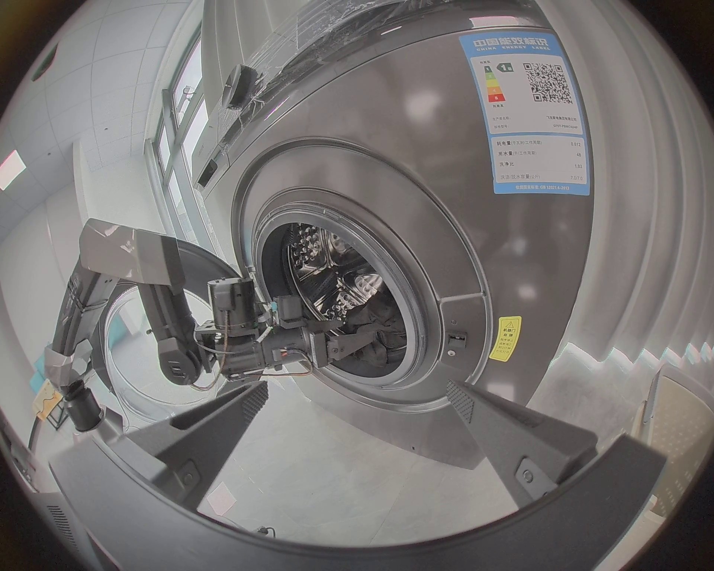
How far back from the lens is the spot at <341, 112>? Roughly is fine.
5 in

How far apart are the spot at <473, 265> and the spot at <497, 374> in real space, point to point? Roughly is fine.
5 in

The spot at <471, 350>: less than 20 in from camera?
yes

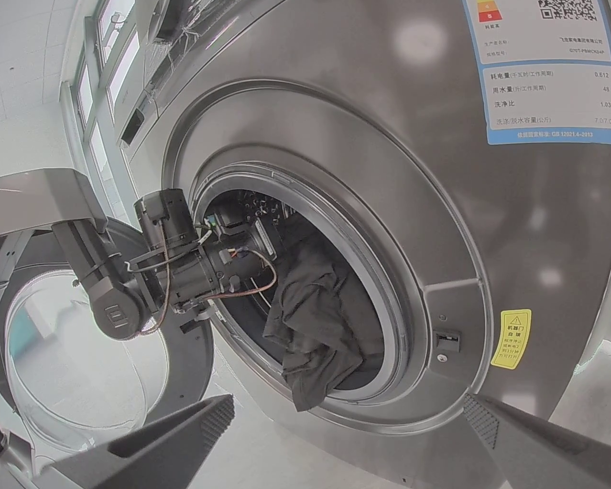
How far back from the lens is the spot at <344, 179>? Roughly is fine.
6 in

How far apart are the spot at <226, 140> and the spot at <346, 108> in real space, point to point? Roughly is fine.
5 in

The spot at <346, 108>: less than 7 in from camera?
yes

